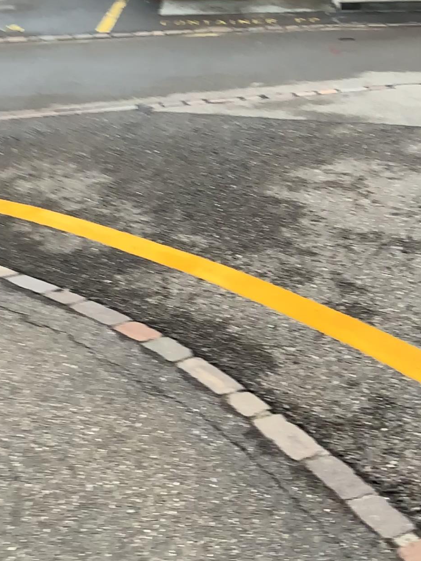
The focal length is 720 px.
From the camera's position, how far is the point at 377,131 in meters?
4.90

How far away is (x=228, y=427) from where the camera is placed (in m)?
2.04

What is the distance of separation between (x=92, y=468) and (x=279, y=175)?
8.53 feet

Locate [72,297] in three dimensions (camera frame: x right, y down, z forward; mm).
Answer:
(-541, 69, 2800)

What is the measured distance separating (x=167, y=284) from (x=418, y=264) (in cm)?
106

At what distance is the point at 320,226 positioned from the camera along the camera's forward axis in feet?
11.3

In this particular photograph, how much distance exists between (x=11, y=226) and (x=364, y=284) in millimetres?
1766

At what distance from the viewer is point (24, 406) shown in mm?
2142

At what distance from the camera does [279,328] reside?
8.52 ft

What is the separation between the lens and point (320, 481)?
1.84m

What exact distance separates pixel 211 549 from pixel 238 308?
121 cm

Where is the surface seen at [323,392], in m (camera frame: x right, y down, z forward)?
(0.35, 0.35, 2.22)

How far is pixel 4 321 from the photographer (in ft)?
8.59

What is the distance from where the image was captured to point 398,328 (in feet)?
8.46

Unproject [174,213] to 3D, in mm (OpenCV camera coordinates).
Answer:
(-186, -345, 3667)

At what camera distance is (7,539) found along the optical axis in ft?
5.51

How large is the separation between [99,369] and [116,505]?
0.62m
